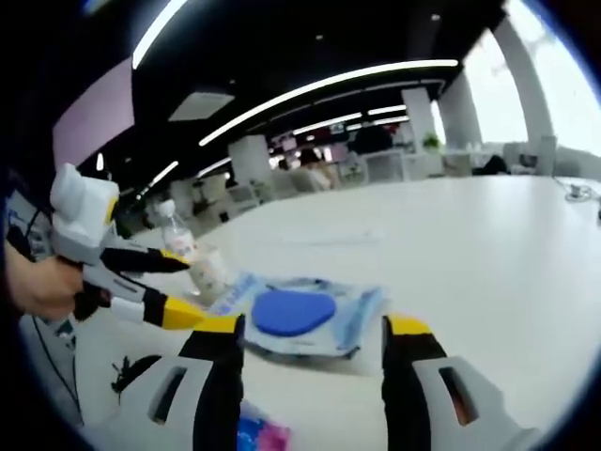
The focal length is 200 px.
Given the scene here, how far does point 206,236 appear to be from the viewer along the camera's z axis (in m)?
0.773

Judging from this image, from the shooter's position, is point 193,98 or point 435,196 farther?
point 193,98

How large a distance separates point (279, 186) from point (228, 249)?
8.407ft

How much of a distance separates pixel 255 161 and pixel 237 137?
2.960ft

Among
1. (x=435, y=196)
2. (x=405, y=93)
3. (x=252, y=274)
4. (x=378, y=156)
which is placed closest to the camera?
(x=252, y=274)

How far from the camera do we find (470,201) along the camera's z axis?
412 millimetres

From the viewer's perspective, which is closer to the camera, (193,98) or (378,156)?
(378,156)

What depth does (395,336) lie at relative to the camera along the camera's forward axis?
0.251 ft

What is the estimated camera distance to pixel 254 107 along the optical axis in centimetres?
360.7

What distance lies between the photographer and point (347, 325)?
0.564 feet

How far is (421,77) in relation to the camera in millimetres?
3182

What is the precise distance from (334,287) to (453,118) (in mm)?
5528

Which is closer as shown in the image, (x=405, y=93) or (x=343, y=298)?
(x=343, y=298)

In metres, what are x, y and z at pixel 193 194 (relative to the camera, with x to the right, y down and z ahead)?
(-3.174, -0.969, 4.716)

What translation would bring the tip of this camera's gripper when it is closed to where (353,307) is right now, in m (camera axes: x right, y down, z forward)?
(0.035, 0.028, 0.071)

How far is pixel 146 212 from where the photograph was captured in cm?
394.9

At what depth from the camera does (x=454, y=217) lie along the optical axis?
35.4 centimetres

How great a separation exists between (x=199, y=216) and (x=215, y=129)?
7.469 ft

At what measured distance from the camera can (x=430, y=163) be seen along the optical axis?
2.737 meters

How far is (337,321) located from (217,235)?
0.674 meters

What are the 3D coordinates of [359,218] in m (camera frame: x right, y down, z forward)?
(0.127, -0.029, 0.506)

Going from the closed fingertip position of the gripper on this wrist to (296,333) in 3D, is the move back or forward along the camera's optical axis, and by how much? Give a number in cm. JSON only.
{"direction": "forward", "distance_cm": 5.5}

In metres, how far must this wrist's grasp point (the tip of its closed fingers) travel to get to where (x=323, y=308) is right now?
0.087

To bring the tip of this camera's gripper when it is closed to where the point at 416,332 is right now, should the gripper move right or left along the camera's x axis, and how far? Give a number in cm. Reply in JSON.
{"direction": "right", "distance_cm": 4.0}

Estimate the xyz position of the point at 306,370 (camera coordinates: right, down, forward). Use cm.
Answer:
(-0.3, 12.7, 14.6)

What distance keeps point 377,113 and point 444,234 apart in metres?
5.343

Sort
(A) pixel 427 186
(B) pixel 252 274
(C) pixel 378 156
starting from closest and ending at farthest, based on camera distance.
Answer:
(B) pixel 252 274 < (A) pixel 427 186 < (C) pixel 378 156
